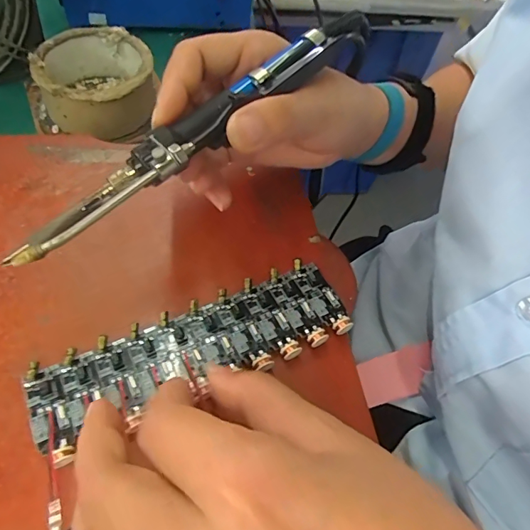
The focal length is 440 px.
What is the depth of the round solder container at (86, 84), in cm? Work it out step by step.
Endpoints: (33, 84), (159, 84)
Actual span ≈ 9.9 cm
Span in pixels = 159 - 33 = 126 px
Depth = focal length · actual span / span in pixels = 440 · 9.9 / 126 = 34.6 cm
